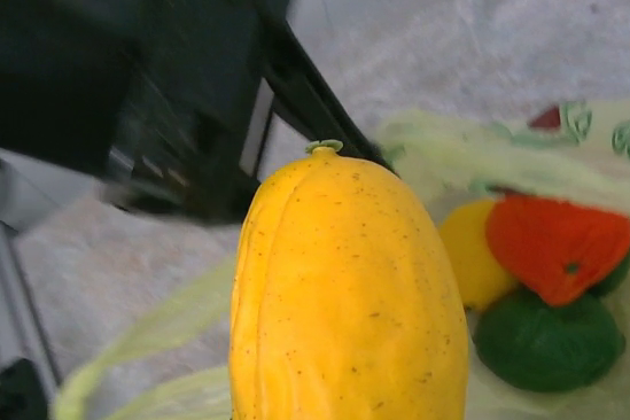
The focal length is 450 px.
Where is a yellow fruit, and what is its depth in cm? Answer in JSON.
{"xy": [349, 352], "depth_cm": 7.1}
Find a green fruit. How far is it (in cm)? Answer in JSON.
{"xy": [541, 347], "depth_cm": 24.8}
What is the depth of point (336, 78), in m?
0.51
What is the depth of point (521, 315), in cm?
25.6
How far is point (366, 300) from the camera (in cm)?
7.5
